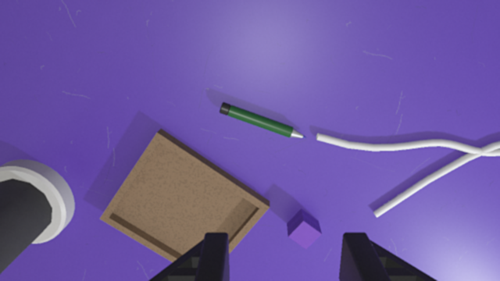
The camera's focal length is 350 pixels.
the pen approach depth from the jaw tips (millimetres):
211
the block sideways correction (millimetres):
right: 39
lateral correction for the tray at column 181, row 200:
left
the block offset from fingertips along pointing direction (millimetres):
198
